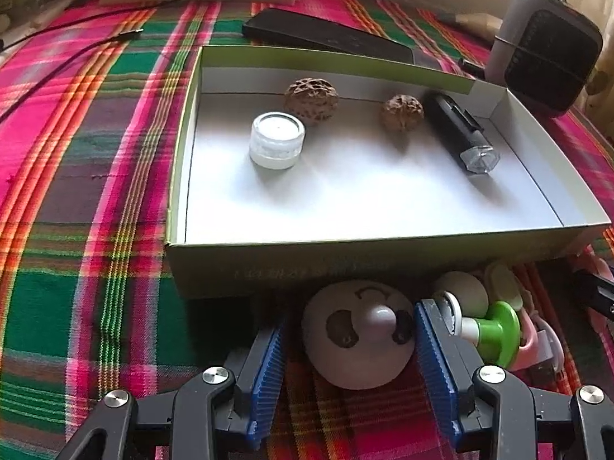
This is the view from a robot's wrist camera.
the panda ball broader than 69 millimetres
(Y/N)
N
